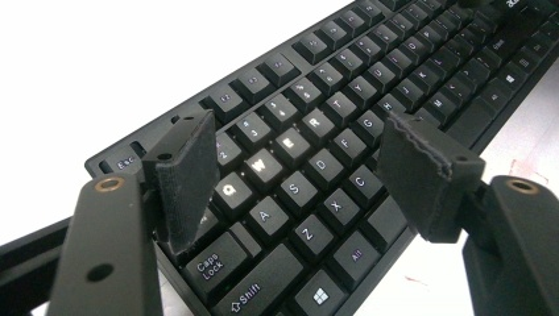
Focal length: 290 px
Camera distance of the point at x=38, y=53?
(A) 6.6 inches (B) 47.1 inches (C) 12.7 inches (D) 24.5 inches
(A) 6.6 inches
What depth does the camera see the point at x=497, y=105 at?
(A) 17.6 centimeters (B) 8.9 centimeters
(A) 17.6 centimeters
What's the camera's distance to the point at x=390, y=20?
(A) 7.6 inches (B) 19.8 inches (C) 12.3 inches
(A) 7.6 inches
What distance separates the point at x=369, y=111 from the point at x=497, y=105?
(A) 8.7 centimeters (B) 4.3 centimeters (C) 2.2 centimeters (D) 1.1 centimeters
(A) 8.7 centimeters
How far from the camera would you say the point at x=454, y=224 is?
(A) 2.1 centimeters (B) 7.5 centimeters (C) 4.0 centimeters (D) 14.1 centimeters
(B) 7.5 centimeters
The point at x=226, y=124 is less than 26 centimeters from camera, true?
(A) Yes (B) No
(A) Yes
